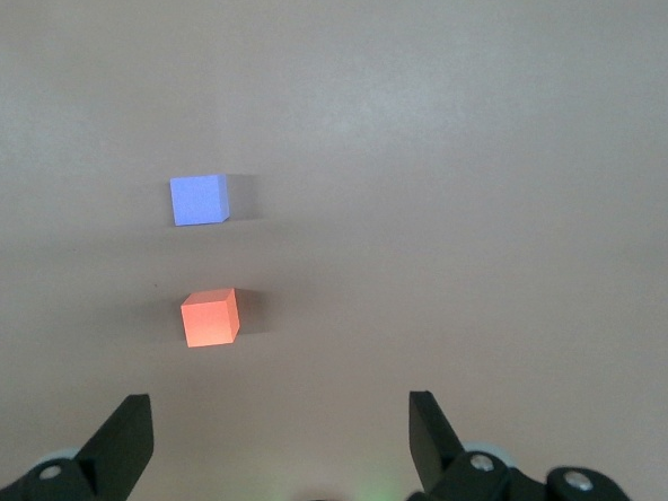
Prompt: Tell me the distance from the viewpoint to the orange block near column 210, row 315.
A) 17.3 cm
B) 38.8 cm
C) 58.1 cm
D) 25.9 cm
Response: C) 58.1 cm

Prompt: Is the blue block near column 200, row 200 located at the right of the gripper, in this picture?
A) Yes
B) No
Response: B) No

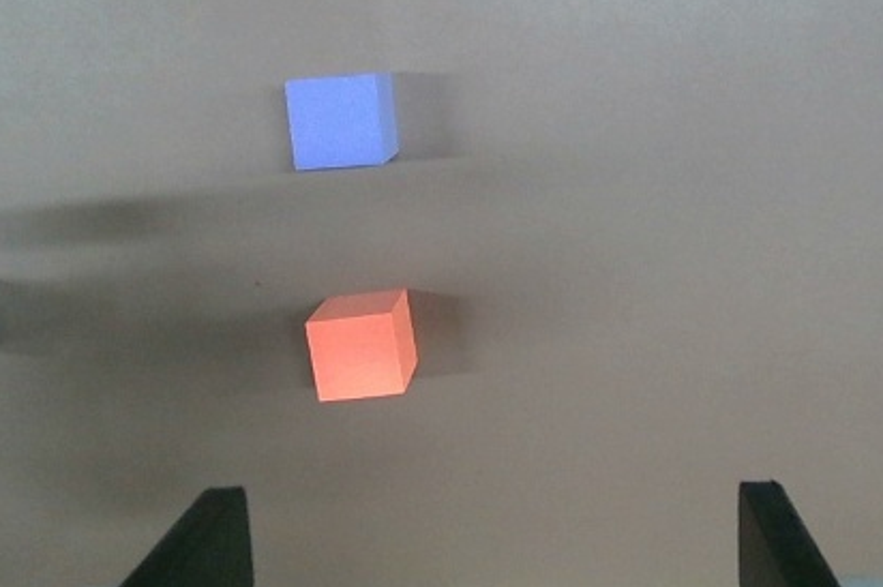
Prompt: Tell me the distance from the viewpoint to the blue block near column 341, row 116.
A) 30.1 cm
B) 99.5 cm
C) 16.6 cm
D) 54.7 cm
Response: D) 54.7 cm

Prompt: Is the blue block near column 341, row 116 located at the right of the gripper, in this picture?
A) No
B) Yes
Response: A) No

